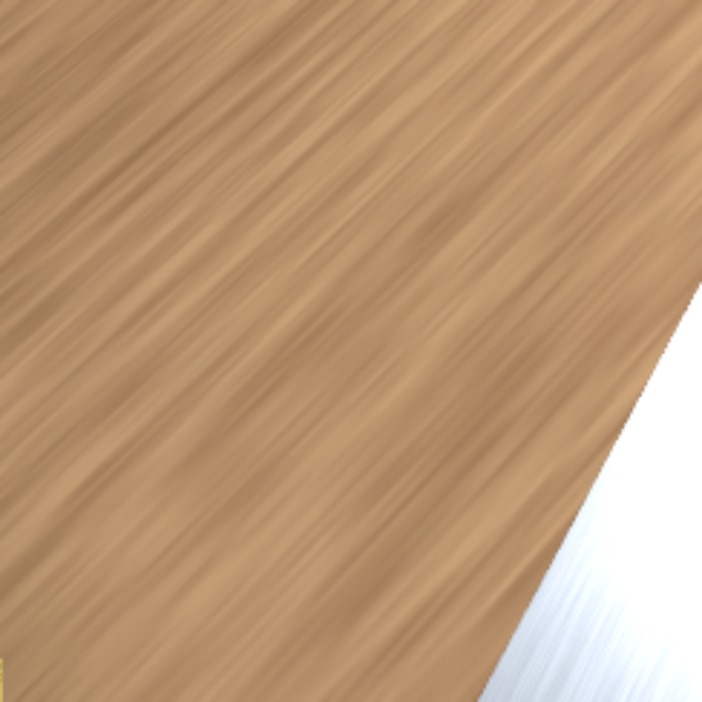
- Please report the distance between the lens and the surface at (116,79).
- 27.3 cm
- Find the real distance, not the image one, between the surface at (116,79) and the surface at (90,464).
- 13.4 cm
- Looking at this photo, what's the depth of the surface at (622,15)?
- 28.0 cm
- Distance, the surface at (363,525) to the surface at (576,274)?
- 8.6 cm
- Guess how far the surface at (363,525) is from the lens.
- 19.1 cm
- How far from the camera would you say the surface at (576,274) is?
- 22.9 cm
